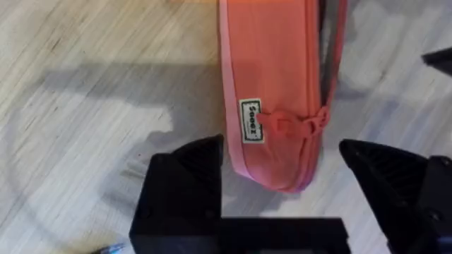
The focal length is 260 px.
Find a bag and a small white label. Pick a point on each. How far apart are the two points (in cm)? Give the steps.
Bag: pixel (277, 110), depth ≈ 18.0 cm
Small white label: pixel (250, 104), depth ≈ 20.5 cm
Gap across the image ≈ 1.7 cm
Depth gap = 20.5 - 18.0 = 2.5 cm
Distance = √(gap across the image² + depth gap²) = √(1.7² + 2.5²) = 3.0 cm
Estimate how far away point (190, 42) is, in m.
0.233
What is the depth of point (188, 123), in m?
0.238
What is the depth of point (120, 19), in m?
0.217
